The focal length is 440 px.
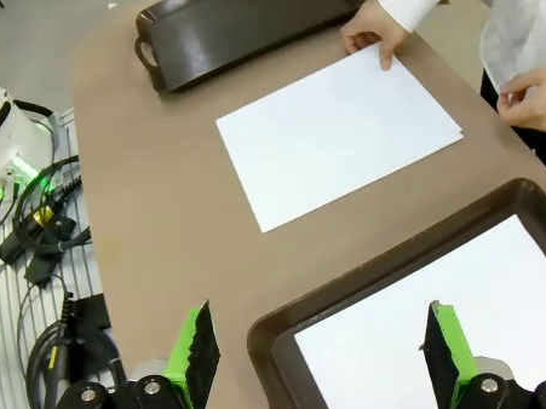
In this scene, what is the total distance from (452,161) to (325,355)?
0.954ft

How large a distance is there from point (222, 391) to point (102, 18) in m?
2.839

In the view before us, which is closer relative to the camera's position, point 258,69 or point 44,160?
point 258,69

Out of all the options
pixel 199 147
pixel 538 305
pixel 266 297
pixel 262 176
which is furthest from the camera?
pixel 199 147

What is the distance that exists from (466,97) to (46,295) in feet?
2.634

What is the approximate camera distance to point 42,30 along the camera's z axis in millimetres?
2817

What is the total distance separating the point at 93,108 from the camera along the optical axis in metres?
0.750

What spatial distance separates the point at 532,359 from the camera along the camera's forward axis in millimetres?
386

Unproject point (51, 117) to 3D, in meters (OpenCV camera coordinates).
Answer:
(-0.552, -0.206, 0.972)

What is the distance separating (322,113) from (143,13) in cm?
47.7

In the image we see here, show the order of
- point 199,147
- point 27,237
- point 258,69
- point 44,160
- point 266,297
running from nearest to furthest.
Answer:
point 266,297 < point 199,147 < point 258,69 < point 27,237 < point 44,160

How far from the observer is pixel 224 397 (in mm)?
462

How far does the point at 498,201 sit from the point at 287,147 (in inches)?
11.39

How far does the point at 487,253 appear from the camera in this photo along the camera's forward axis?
1.493ft

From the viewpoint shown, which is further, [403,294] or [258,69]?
[258,69]

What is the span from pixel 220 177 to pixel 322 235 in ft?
0.562

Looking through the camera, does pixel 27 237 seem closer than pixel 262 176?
No

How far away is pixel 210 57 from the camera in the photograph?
73.0 cm

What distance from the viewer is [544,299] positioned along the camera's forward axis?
411mm

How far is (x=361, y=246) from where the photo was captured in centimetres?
50.7

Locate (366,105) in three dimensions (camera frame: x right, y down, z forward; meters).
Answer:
(0.132, -0.141, 0.604)

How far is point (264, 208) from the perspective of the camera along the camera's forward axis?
563 mm

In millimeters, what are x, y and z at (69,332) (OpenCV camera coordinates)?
(-352, 218, 674)
